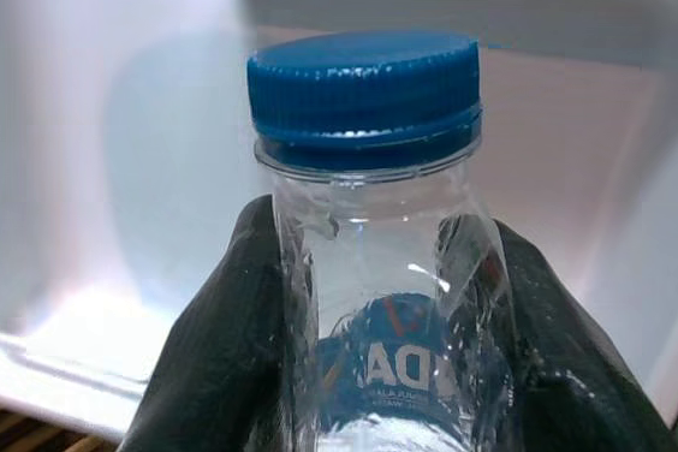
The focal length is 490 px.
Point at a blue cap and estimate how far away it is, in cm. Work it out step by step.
Location: (349, 101)
Opposite edges: (251, 105), (478, 97)
Span in pixels = √((478 − 251)² + (105 − 97)²) = 227 px
Physical span ≈ 3.0 cm
Distance from the camera = focal length × physical span ÷ span in pixels = 490 × 3.0 ÷ 227 = 6.5 cm
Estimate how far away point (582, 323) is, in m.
0.063
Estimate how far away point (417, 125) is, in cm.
6.0
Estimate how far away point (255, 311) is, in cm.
6.3
